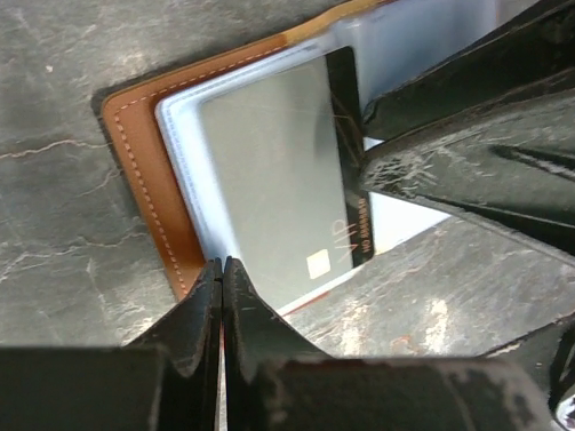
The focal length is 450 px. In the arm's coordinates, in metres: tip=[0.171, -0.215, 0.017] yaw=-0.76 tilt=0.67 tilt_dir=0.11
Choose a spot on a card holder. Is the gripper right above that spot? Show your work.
Card holder: pixel (128, 110)
Going straight down, the gripper lands at: (207, 258)
Error right in the image: about -0.026 m
Error up in the image: about 0.054 m
Image right, in the arm's axes = (cos(yaw), sin(yaw)) = (cos(-0.76), sin(-0.76)) = (0.725, -0.689)
Image up, in the arm's axes = (-sin(yaw), cos(yaw)) = (0.689, 0.725)
Move = error right * image right + error up * image up = -0.026 * (0.725, -0.689) + 0.054 * (0.689, 0.725) = (0.018, 0.057) m
Goal = tip + move = (0.171, -0.215) + (0.018, 0.057) = (0.189, -0.158) m
Length of the move = sqrt(0.018^2 + 0.057^2) = 0.060 m
Lined up (within 0.02 m)? 0.060 >= 0.02, so no
